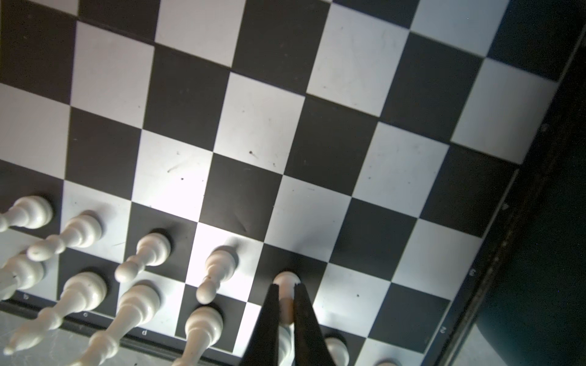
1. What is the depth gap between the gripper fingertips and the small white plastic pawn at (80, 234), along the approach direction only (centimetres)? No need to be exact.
2 centimeters
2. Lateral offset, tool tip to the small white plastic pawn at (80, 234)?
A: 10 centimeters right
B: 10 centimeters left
B
